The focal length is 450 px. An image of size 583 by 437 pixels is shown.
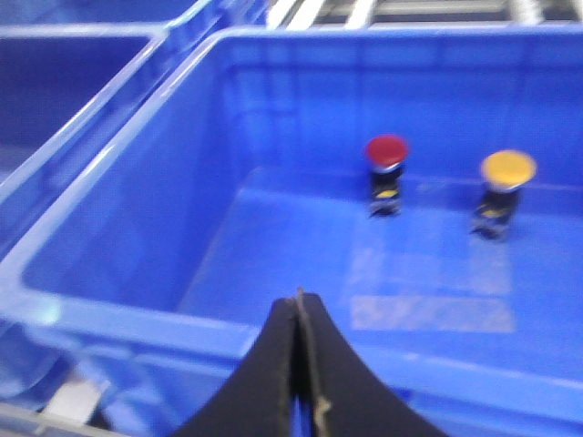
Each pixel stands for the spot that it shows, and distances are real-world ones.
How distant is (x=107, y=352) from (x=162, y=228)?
0.496 ft

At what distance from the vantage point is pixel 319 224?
18.13 inches

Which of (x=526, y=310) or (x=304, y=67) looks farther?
(x=304, y=67)

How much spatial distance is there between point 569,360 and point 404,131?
0.792ft

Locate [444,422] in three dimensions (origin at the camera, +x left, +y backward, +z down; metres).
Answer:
(-0.066, -0.190, 0.090)

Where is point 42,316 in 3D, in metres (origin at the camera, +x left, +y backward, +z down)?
(0.114, -0.209, 0.050)

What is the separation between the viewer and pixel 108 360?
0.23 meters

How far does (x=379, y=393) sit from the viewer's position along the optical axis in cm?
7.1

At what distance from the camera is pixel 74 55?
49.6cm

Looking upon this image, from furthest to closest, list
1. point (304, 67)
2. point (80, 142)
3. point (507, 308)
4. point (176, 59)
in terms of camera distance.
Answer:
point (176, 59) → point (304, 67) → point (507, 308) → point (80, 142)

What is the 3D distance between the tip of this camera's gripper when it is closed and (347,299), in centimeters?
28.3

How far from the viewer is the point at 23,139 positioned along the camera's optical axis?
23.99 inches

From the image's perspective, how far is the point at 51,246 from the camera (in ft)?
0.83

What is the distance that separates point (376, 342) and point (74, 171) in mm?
266

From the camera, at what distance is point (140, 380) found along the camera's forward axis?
24.3 cm

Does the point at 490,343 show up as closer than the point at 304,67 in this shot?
Yes

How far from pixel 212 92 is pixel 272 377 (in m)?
0.39

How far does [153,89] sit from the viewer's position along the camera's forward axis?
43.2cm

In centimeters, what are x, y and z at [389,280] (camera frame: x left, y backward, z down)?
(-9.0, -40.2, 6.5)

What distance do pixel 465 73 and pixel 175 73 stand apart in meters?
0.25

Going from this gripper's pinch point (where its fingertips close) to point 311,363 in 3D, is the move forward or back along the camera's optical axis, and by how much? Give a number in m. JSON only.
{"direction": "back", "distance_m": 0.035}

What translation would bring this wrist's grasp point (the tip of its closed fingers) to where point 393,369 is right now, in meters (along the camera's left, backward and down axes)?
(-0.037, -0.056, 0.030)

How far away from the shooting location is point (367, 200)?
47.6 centimetres

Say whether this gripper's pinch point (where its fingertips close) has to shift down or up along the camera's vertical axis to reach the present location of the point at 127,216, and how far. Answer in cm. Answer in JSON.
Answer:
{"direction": "up", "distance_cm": 2.6}

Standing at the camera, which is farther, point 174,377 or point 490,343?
point 490,343

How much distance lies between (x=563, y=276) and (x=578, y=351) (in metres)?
0.07

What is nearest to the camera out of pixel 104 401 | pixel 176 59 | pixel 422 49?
pixel 104 401
